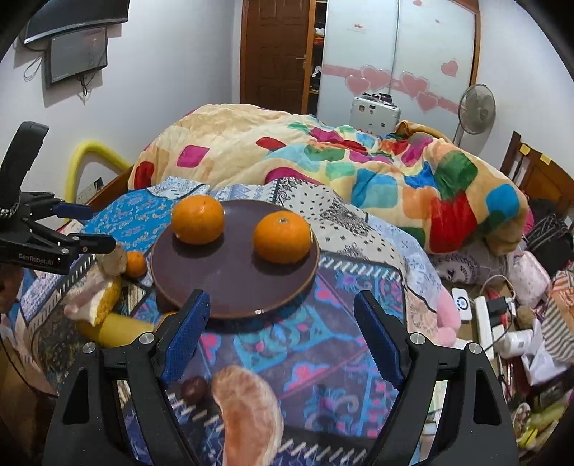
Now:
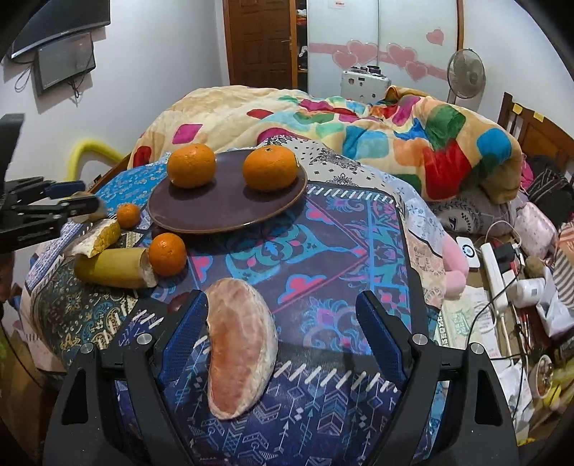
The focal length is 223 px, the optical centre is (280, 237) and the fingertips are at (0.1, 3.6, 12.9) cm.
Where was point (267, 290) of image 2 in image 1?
[274, 377]
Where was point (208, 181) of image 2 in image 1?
[215, 239]
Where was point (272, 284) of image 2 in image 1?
[279, 370]
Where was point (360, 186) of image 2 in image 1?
[369, 259]
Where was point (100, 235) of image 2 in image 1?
[103, 298]
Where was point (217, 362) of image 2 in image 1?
[231, 443]
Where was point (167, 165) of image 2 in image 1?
[172, 213]
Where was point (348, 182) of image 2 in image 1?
[358, 254]
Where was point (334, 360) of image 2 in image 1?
[330, 439]
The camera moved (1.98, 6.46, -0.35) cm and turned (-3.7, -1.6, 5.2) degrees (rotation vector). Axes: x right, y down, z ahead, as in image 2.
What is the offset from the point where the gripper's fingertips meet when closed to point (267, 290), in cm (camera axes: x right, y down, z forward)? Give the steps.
Match in image 1: (274, 377)
Lens distortion: too large to triangulate
Estimated depth ≈ 16.9 cm
Right of the camera = (x - centre x) · depth / focal length = (267 - 280) · 16.9 / 223 = -1.0 cm
Down from the camera = (y - centre y) · depth / focal length = (290 - 237) · 16.9 / 223 = 4.0 cm
From the fingertips = (right, down, depth) - fingertips = (-1.0, 4.0, 16.9) - (0.1, 3.6, 12.9) = (-1.1, 0.4, 4.0) cm
Between the fingers? no
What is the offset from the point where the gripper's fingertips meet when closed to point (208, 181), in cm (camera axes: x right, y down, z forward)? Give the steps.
Match in image 1: (215, 239)
Lens distortion: too large to triangulate
Estimated depth ≈ 28.1 cm
Right of the camera ≈ -9.6 cm
Down from the camera ≈ -7.5 cm
From the fingertips = (right, down, depth) - fingertips = (-9.6, -7.5, 28.1) - (0.1, 3.6, 12.9) = (-9.7, -11.1, 15.2) cm
Between the fingers? no
